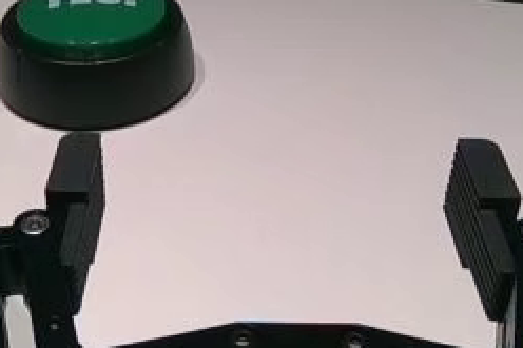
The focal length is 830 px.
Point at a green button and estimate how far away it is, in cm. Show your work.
Pixel: (98, 17)
Opposite edges: (17, 18), (163, 18)
Apparent span = 163 - 17 = 146 px
Physical span ≈ 6.1 cm
Depth = focal length · physical span / apparent span = 830 · 6.1 / 146 = 34.7 cm
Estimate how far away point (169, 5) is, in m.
0.365
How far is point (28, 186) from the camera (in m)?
0.318
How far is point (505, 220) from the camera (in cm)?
15.0
